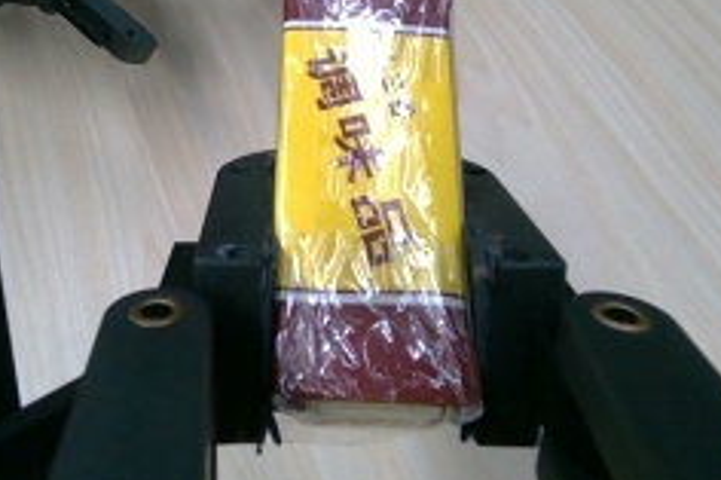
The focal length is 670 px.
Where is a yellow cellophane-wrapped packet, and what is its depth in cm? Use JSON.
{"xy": [377, 362], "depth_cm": 7.6}
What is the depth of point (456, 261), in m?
0.081
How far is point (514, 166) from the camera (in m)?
0.307
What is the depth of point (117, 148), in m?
0.341
